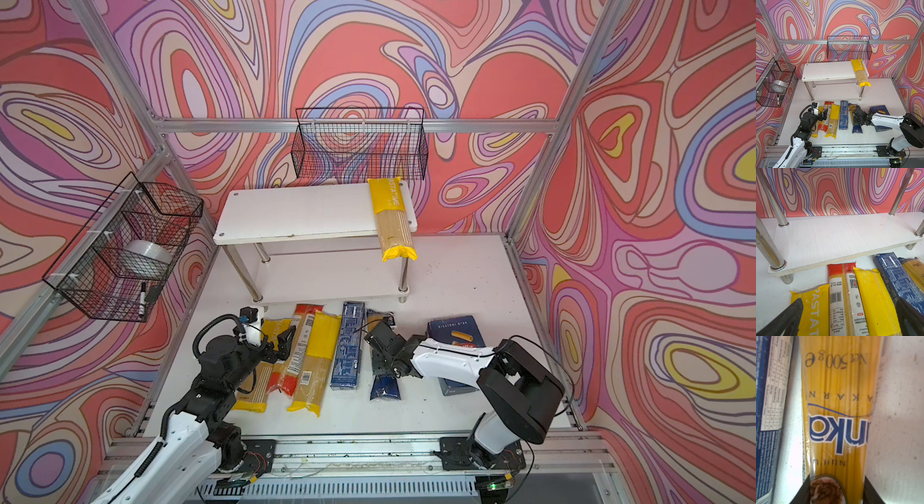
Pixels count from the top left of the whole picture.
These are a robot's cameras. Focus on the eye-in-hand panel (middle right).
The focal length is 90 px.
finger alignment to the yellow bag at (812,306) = 74 millimeters to the left, 98 millimeters down
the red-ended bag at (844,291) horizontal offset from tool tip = 8 millimeters to the left
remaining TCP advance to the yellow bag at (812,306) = 66 millimeters
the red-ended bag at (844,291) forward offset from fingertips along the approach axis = 98 millimeters
